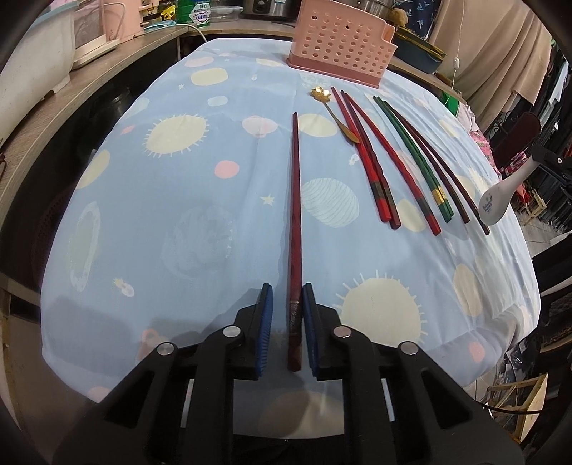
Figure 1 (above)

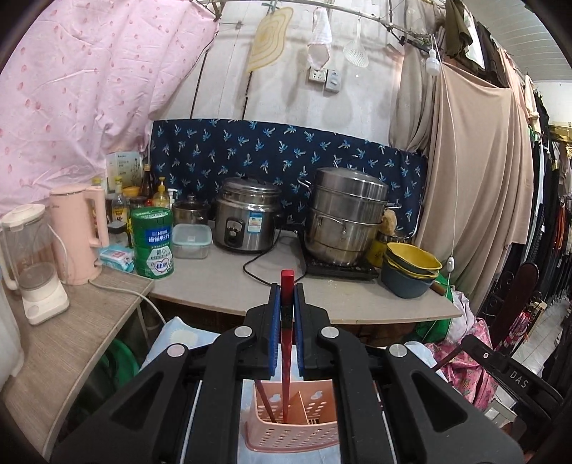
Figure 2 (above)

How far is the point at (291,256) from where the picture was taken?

about 867 mm

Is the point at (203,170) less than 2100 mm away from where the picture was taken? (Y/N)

Y

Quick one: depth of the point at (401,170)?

about 959 mm

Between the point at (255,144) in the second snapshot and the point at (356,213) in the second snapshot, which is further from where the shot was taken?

the point at (255,144) in the second snapshot

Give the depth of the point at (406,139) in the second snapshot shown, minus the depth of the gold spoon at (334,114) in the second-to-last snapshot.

742 mm

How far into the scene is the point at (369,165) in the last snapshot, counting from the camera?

about 991 mm

